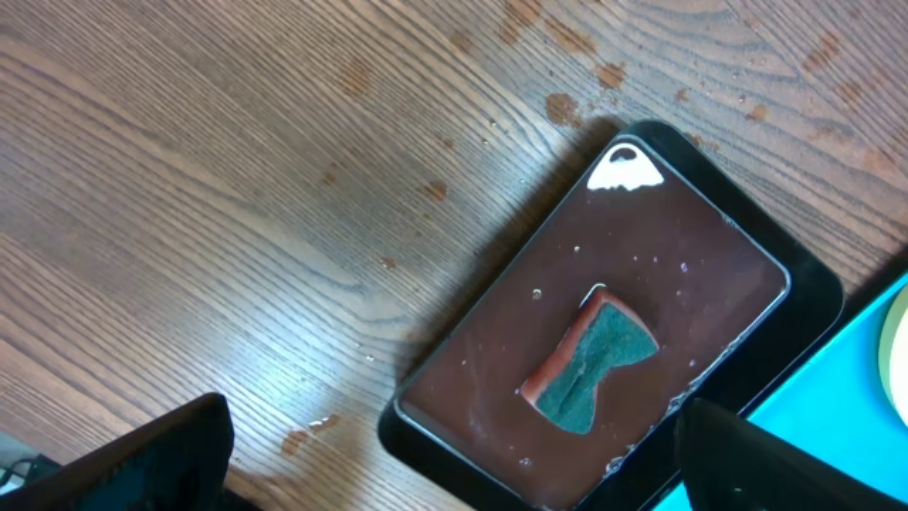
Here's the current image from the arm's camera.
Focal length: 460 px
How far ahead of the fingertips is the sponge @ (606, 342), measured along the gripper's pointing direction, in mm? 179mm
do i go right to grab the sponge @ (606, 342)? Yes
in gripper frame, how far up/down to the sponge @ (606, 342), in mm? 114mm down
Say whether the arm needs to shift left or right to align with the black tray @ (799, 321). Right
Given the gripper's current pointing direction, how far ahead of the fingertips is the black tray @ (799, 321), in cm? 18.4cm
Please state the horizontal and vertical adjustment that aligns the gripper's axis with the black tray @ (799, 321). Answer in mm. 230mm to the right; 101mm down
